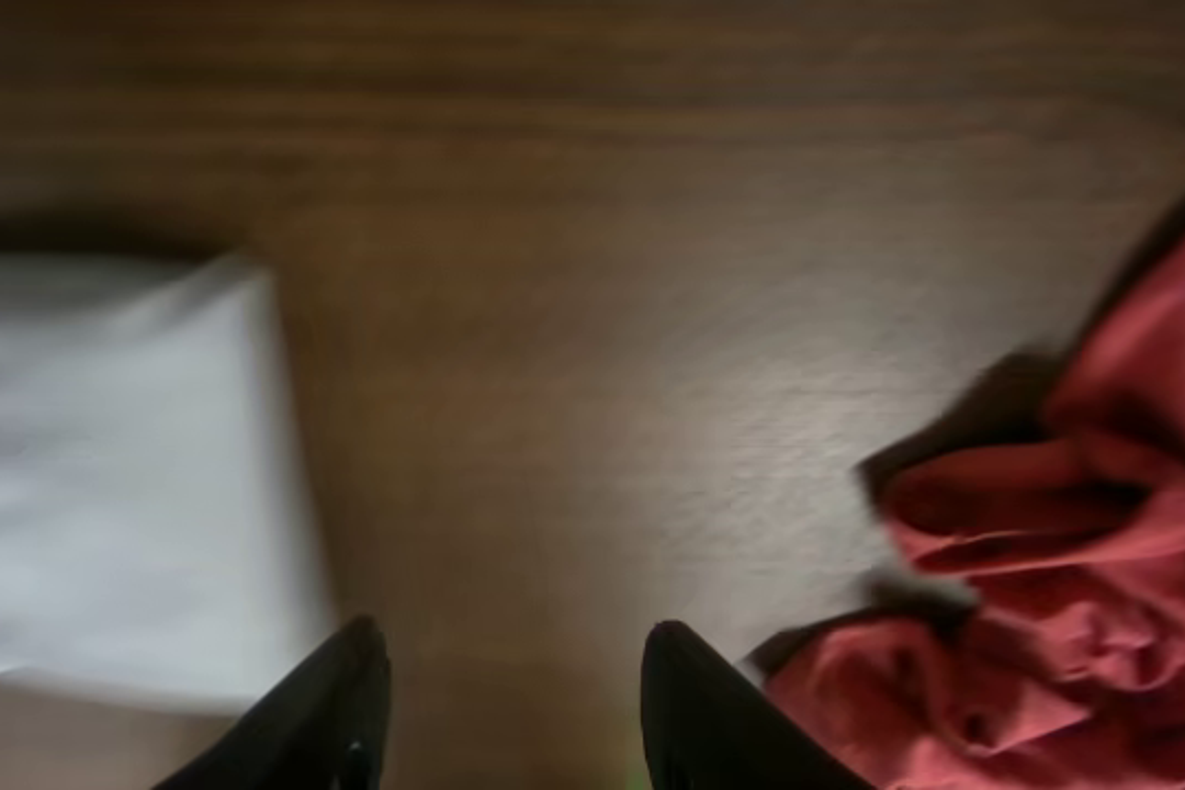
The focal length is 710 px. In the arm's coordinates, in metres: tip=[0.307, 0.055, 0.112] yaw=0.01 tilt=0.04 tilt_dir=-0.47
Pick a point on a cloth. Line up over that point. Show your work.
Cloth: at (1063, 698)
Going straight down, the gripper lands at: (502, 330)
Offset right in the picture ≈ 0.189 m
Offset up in the picture ≈ -0.122 m
Picture right, in the arm's axes = (cos(yaw), sin(yaw)) = (cos(0.01), sin(0.01)) = (1.000, 0.010)
Picture up, in the arm's axes = (-sin(yaw), cos(yaw)) = (-0.010, 1.000)
Move = offset right * picture right + offset up * picture up = 0.189 * (1.000, 0.010) + (-0.122) * (-0.010, 1.000) = (0.190, -0.120) m
Target = tip + move = (0.307, 0.055) + (0.190, -0.120) = (0.497, -0.065) m
Distance to move = sqrt(0.190^2 + (-0.120)^2) = 0.225 m
Lined up before the move (within 0.02 m)? 0.225 >= 0.02, so no
